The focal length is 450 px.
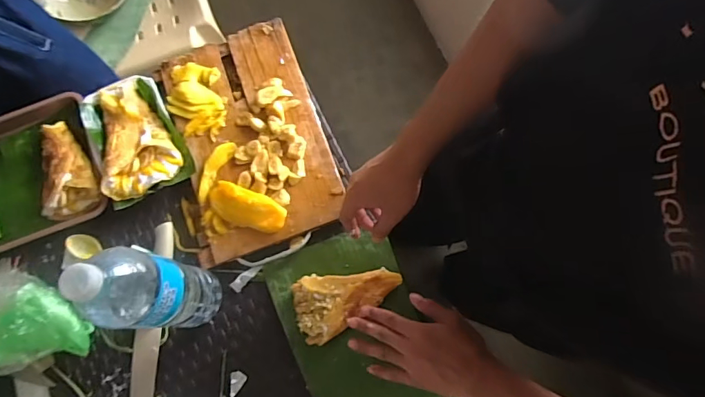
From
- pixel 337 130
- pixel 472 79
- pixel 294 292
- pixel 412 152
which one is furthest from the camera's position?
pixel 337 130

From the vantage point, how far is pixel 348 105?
55.86 inches

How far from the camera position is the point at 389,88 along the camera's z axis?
4.684ft

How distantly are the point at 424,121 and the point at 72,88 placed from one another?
60.9 centimetres

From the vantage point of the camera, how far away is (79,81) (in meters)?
0.75

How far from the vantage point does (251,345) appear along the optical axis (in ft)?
1.97

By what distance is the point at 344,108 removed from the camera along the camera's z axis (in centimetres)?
141.6

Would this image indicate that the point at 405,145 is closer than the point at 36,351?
Yes

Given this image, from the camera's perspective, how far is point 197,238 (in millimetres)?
626

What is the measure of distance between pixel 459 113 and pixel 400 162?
7.8 centimetres

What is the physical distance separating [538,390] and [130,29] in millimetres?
1141

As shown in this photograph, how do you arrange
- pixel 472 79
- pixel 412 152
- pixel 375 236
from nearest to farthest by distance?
pixel 472 79 < pixel 412 152 < pixel 375 236

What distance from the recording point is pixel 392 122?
140.5 cm

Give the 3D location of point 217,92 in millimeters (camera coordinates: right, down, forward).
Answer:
(-200, -157, 663)

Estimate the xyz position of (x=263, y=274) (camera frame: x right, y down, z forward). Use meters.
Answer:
(-0.122, 0.105, 0.616)

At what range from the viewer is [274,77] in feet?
2.20

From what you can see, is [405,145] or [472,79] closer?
[472,79]

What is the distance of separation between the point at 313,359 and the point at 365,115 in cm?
95.2

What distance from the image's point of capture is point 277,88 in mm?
655

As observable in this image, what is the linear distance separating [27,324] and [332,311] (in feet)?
1.16

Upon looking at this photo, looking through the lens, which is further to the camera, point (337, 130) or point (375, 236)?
point (337, 130)

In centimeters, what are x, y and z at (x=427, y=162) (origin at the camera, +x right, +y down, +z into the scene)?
(7.7, -3.7, 46.3)

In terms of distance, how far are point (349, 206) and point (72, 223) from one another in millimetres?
406
